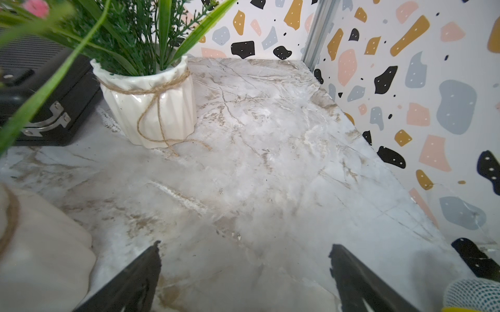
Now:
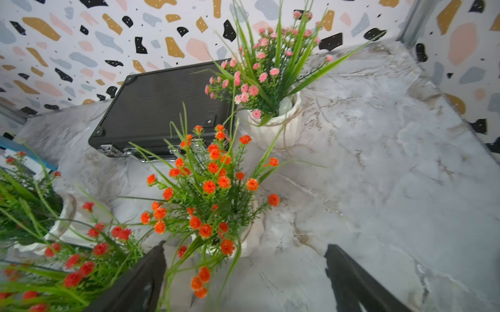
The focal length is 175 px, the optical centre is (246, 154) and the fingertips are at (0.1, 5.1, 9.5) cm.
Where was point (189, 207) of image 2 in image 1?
out of view
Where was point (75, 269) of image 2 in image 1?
out of view
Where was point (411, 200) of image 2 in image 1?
[323, 209]
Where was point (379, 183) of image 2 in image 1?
[288, 189]
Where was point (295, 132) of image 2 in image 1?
[181, 117]
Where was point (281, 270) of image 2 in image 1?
out of view
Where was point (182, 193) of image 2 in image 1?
out of view
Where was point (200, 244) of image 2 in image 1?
out of view
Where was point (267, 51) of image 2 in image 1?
out of view
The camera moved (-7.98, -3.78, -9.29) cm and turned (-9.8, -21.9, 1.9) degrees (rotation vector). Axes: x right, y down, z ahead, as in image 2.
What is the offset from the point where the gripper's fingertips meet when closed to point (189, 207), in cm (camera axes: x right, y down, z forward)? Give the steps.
In image 1: out of view, so can't triangulate
Depth by eye: about 14.5 cm
Right of the camera: about -4.7 cm
Down from the camera: about 4.1 cm
From the fingertips = (right, down, depth) - fingertips = (-4.7, 4.1, 14.5) - (0.1, 5.1, 9.5) = (-4.8, -1.0, 5.0) cm
Between the fingers? no
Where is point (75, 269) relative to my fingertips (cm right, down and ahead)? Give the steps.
In image 1: out of view, so can't triangulate
Depth by eye: about 12.4 cm
Right of the camera: about -12.1 cm
Down from the camera: about 7.6 cm
From the fingertips = (right, down, depth) - fingertips = (-12.1, 7.6, 12.4) - (0.1, 5.1, 9.5) = (-12.2, 2.5, 2.9) cm
Between the fingers? no
